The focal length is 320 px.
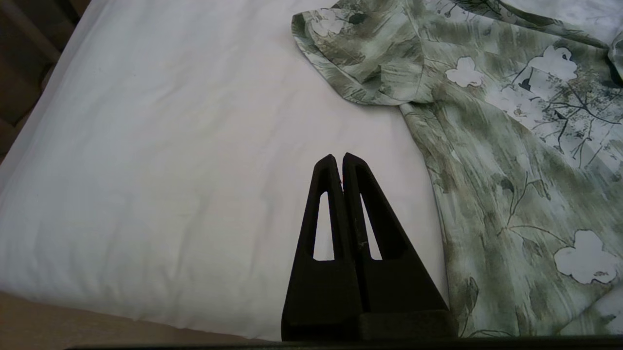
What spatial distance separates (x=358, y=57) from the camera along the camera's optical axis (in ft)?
1.144

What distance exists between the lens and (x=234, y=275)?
27.2 centimetres

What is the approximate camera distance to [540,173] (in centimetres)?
28.9

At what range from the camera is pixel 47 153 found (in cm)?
30.5

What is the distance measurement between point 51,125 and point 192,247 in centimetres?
20.0

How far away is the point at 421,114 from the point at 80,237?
340 millimetres

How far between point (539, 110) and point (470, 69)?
7.9cm

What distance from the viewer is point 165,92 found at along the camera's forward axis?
13.17 inches

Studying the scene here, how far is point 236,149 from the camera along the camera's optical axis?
309 mm

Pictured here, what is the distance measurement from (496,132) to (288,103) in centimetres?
20.7

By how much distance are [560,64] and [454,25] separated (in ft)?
0.398

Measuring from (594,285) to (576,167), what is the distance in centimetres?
10.3

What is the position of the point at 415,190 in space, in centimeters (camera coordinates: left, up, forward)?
(-9.1, -1.0, 28.3)

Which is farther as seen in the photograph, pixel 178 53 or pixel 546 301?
pixel 178 53

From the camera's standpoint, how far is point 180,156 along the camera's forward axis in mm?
306

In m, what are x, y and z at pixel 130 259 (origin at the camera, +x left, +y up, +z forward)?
(0.163, -0.071, 0.278)

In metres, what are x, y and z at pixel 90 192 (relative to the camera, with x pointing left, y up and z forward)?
(0.209, -0.012, 0.292)

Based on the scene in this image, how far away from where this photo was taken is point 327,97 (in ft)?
1.090

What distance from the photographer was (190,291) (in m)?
0.274
